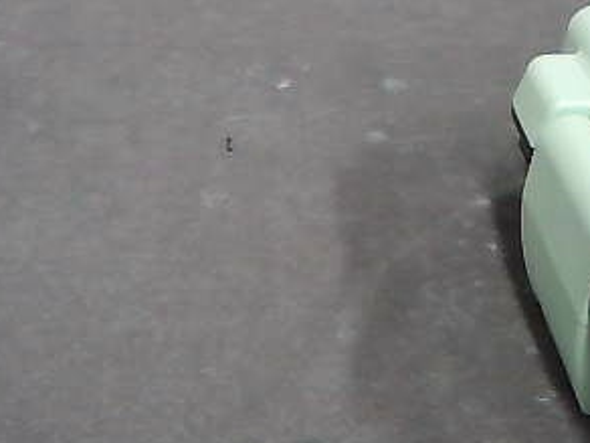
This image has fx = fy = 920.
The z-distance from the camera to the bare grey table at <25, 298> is 34.8 centimeters.
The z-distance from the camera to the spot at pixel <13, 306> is 34.4 centimeters.
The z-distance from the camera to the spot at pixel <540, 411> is 30.2 centimeters.
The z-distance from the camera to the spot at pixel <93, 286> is 35.6 centimeters.
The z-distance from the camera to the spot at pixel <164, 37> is 59.2 centimeters.
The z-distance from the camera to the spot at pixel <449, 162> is 45.3 centimeters.
